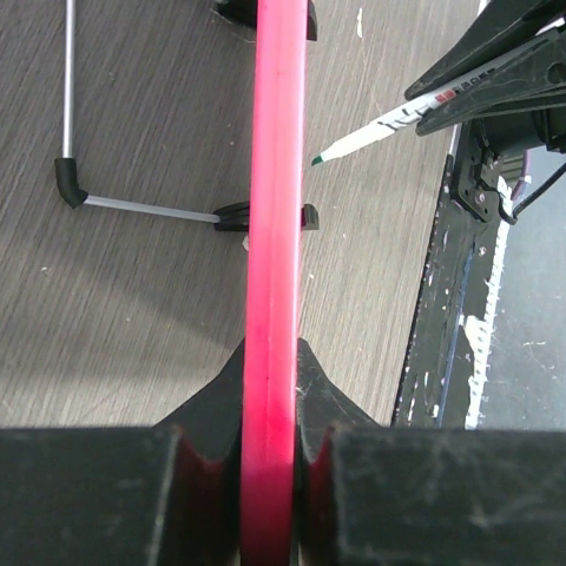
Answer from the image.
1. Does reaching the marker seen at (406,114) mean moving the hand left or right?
right
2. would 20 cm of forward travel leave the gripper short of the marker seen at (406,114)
no
